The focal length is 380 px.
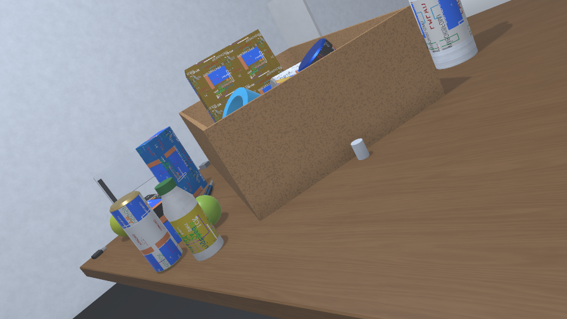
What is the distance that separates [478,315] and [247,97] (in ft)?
2.062

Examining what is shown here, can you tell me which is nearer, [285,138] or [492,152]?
[492,152]

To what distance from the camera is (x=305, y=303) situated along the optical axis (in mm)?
387

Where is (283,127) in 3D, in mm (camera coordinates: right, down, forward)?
(-1, -50, 598)

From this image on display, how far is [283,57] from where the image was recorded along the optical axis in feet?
3.890

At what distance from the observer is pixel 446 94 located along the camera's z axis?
0.686 m

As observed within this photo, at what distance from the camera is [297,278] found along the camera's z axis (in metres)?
0.431

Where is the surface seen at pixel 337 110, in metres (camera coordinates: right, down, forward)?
(0.088, -0.080, 0.623)

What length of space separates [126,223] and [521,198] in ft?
1.723

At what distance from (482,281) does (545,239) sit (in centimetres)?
6.3

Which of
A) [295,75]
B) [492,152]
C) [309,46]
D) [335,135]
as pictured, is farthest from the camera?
[309,46]

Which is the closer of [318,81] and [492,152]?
[492,152]

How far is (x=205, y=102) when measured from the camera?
95.5cm

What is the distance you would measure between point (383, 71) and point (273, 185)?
0.266 meters

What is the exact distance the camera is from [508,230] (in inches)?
13.30

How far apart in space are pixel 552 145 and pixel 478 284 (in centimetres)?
20.7

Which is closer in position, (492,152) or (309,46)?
(492,152)

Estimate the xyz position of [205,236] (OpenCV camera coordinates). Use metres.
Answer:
(-0.118, 0.117, 0.582)

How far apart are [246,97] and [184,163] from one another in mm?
227

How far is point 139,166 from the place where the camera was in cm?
261.0

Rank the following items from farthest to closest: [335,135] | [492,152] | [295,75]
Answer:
1. [335,135]
2. [295,75]
3. [492,152]

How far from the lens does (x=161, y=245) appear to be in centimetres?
61.1

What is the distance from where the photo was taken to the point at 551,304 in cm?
26.2
